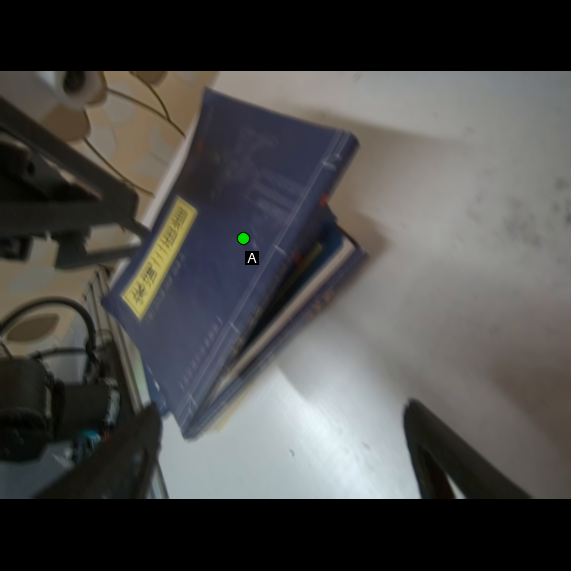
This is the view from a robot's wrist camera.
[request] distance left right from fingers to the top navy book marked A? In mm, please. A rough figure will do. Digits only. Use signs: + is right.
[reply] -22
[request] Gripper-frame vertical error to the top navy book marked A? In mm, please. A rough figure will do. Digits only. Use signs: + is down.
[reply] -43
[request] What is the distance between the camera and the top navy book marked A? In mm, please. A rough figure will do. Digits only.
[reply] 151
